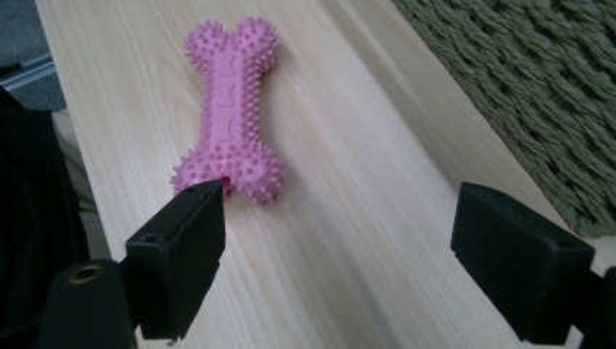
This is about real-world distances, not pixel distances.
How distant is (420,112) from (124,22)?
0.226 metres

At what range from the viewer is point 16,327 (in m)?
0.213

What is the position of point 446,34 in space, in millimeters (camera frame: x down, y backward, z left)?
(-83, -186, -83)

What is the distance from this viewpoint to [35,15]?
1.189 m

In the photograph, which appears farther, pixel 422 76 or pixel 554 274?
pixel 422 76

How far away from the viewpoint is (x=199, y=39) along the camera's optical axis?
0.188 meters

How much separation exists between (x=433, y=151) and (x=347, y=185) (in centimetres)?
5.3

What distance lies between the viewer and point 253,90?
180mm

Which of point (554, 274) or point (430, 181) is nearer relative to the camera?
point (554, 274)

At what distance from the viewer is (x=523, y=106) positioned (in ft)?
0.509

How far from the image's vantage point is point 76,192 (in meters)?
0.294

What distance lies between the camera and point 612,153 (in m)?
0.126

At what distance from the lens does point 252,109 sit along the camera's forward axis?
6.90 inches

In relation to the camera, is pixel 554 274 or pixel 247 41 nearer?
pixel 554 274

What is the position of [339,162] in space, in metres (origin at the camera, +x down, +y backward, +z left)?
(-0.007, -0.185, -0.019)

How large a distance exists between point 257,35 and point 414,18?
10.5 cm

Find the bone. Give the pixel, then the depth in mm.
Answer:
(228,112), 170 mm
